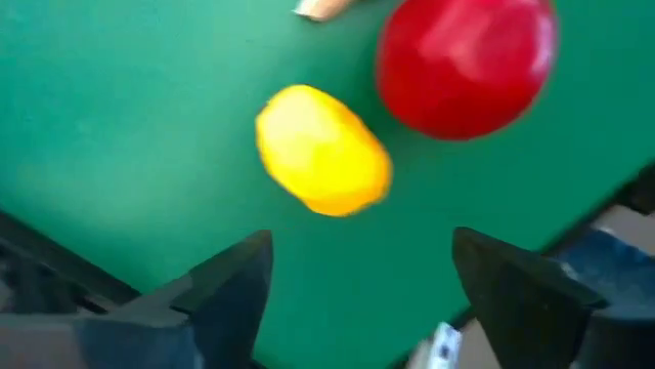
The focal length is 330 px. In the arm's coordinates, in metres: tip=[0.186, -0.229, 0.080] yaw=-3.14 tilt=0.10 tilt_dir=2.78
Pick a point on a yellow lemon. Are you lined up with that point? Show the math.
Yellow lemon: at (322, 149)
Spot straight below the gripper: (342, 190)
Offset right in the picture ~ -0.009 m
Offset up in the picture ~ 0.020 m
Picture right, in the arm's axes = (cos(yaw), sin(yaw)) = (cos(-3.14), sin(-3.14)) = (-1.000, -0.002)
Picture up, in the arm's axes = (-sin(yaw), cos(yaw)) = (0.002, -1.000)
Move = offset right * picture right + offset up * picture up = -0.009 * (-1.000, -0.002) + 0.020 * (0.002, -1.000) = (0.009, -0.020) m
New position = tip + move = (0.186, -0.229) + (0.009, -0.020) = (0.195, -0.249) m
Length of the move = sqrt(0.009**2 + (-0.020)**2) = 0.022 m
Lined up (within 0.02 m)? 0.022 >= 0.02, so no
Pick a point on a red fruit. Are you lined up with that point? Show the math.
Red fruit: at (466, 62)
Spot straight below the gripper: (342, 190)
Offset right in the picture ~ 0.042 m
Offset up in the picture ~ 0.056 m
Picture right, in the arm's axes = (cos(yaw), sin(yaw)) = (cos(-3.14), sin(-3.14)) = (-1.000, -0.002)
Picture up, in the arm's axes = (-sin(yaw), cos(yaw)) = (0.002, -1.000)
Move = offset right * picture right + offset up * picture up = 0.042 * (-1.000, -0.002) + 0.056 * (0.002, -1.000) = (-0.042, -0.056) m
New position = tip + move = (0.186, -0.229) + (-0.042, -0.056) = (0.144, -0.285) m
Length of the move = sqrt((-0.042)**2 + (-0.056)**2) = 0.070 m
Lined up (within 0.02 m)? 0.070 >= 0.02, so no
